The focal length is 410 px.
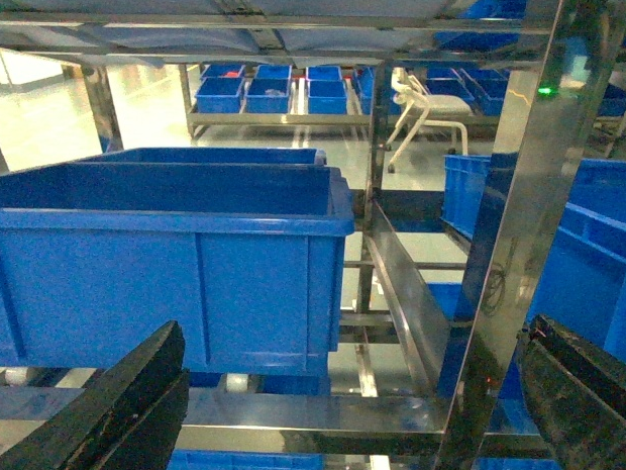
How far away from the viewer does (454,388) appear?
33.5cm

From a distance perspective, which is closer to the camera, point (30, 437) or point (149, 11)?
point (30, 437)

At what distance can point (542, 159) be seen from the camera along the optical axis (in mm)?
239

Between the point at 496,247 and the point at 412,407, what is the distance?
0.200 meters

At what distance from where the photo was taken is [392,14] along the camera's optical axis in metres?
0.412

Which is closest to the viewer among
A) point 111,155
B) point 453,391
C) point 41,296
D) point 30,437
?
point 30,437

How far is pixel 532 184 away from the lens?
9.70 inches

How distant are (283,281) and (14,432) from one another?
28.8 cm

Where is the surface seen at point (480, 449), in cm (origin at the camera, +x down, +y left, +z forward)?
(19.4, -15.1, 36.1)

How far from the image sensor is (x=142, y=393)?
7.9 cm

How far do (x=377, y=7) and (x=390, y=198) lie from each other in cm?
70.0

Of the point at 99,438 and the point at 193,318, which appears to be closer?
the point at 99,438

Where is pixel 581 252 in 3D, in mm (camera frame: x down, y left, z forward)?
(16, -257, 384)

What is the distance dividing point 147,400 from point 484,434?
35.6cm

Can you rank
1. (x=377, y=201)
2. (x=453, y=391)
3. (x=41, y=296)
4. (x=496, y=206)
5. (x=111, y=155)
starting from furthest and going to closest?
(x=377, y=201) > (x=111, y=155) > (x=41, y=296) > (x=453, y=391) > (x=496, y=206)

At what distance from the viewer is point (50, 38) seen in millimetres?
602

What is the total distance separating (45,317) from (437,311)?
0.407 meters

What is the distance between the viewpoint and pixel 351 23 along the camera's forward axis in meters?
0.429

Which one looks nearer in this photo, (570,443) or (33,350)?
(570,443)

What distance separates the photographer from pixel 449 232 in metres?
0.983

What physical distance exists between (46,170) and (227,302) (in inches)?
18.54

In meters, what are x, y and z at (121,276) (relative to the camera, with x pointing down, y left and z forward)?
(0.039, 0.178, 0.381)

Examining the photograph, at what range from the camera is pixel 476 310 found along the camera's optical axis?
0.295 meters
